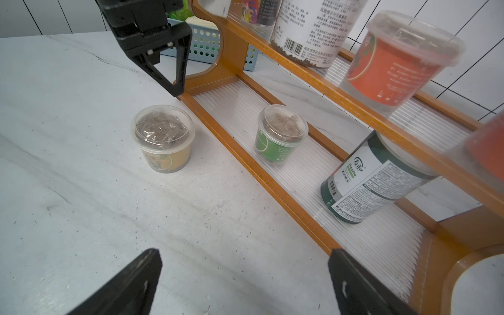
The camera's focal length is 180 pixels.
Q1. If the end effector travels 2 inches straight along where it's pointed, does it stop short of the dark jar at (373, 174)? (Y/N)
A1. Y

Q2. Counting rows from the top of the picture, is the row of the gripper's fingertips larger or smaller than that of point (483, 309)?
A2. The row number is smaller for the gripper's fingertips.

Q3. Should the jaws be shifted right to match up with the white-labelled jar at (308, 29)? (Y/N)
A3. Y

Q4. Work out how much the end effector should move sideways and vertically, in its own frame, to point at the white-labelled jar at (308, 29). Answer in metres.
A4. It's 0.062 metres to the right and 0.117 metres up.

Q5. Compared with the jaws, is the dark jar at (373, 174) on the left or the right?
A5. It's right for the dark jar at (373, 174).

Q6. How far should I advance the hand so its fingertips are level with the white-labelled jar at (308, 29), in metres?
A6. It's 0.156 metres.

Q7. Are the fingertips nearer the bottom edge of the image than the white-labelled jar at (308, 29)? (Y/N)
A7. Y.

